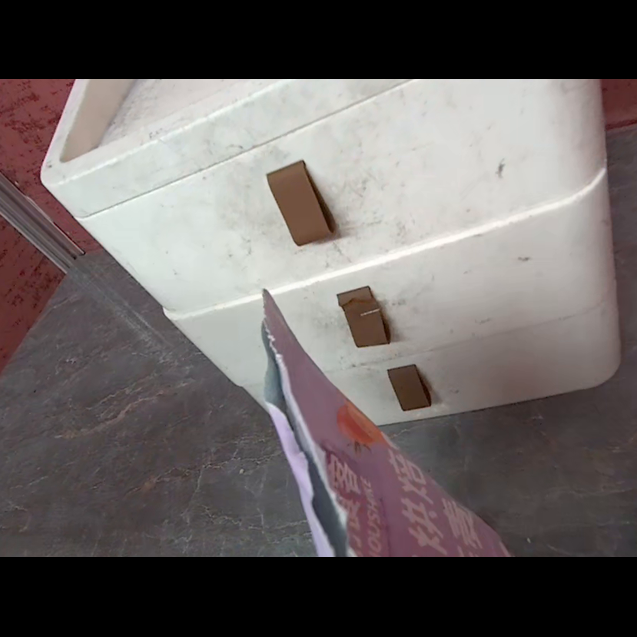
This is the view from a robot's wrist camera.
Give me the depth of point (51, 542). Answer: 19.7 in.
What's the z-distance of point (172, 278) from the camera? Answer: 12.4 in.
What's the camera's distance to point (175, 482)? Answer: 18.6 in.
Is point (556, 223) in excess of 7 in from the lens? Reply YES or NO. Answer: YES.
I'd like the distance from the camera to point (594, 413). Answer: 12.8 in.
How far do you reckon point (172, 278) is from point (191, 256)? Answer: 0.9 in.
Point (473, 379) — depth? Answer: 13.5 in.
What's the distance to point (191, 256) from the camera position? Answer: 11.8 in.
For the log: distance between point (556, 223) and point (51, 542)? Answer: 20.2 in.
